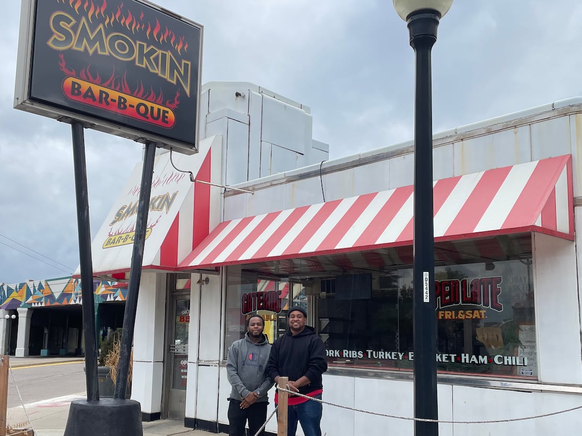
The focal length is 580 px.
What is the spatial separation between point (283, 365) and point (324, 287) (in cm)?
293

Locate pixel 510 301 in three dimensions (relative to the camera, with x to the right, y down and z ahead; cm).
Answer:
(247, 95, 664)

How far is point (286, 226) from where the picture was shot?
8.61 m

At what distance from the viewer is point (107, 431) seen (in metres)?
7.34

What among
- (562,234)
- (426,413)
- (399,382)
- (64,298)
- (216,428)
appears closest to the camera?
(426,413)

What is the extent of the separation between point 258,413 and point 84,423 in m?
2.57

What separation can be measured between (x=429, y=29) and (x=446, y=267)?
11.6 ft

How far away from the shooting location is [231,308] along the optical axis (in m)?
9.78

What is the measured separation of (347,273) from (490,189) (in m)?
2.57

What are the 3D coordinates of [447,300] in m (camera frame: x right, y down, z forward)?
(1.91, 1.01, 7.15)

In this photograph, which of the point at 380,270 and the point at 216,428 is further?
the point at 216,428

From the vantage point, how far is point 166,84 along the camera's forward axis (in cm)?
879

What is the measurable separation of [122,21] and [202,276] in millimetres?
4249

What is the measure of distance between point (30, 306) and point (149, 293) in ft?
103

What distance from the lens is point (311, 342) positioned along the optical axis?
5928 mm

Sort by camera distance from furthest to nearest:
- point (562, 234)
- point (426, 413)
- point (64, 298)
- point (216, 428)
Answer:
point (64, 298)
point (216, 428)
point (562, 234)
point (426, 413)

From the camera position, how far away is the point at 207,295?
32.9 ft

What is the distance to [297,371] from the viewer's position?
5863 millimetres

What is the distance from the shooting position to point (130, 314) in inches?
323

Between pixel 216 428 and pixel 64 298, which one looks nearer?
pixel 216 428

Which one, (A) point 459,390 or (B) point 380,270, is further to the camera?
(B) point 380,270

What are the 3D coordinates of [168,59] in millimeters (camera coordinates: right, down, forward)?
(-1844, -2375, 8861)

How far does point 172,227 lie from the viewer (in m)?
9.51
